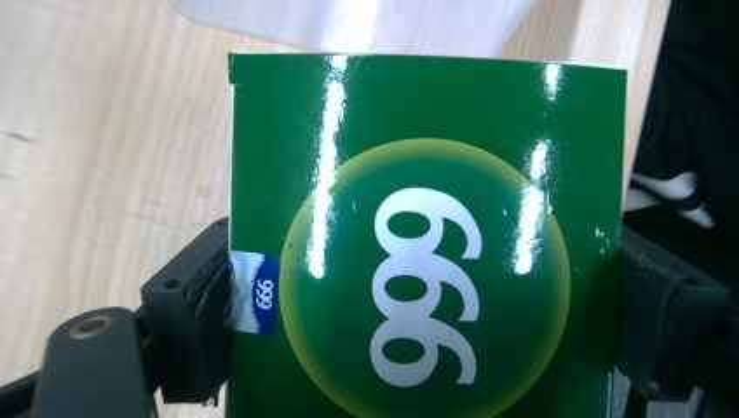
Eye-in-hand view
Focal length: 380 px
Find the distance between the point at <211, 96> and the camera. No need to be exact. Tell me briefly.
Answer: The camera is 19 cm from the point at <211, 96>.
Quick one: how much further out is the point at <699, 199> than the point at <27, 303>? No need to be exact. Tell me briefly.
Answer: The point at <699, 199> is farther by 10 cm.
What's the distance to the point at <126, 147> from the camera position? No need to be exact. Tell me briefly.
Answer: Roughly 19 cm from the viewpoint.
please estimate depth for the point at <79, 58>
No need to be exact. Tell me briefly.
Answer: Its depth is about 19 cm.
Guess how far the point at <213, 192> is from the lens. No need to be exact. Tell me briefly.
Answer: The camera is 19 cm from the point at <213, 192>.
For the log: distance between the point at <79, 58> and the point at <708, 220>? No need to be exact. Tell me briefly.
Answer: I'd say 44 cm.
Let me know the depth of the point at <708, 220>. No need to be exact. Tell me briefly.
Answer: The point at <708, 220> sits about 30 cm away.
